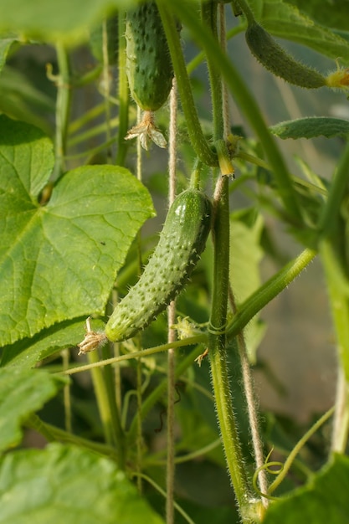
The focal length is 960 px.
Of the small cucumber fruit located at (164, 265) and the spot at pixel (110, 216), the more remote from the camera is the spot at pixel (110, 216).
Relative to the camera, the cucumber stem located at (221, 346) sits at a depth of 19.6 inches.
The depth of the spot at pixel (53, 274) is 22.0 inches.
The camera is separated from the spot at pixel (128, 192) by 22.4 inches.
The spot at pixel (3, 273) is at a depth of 22.2 inches.
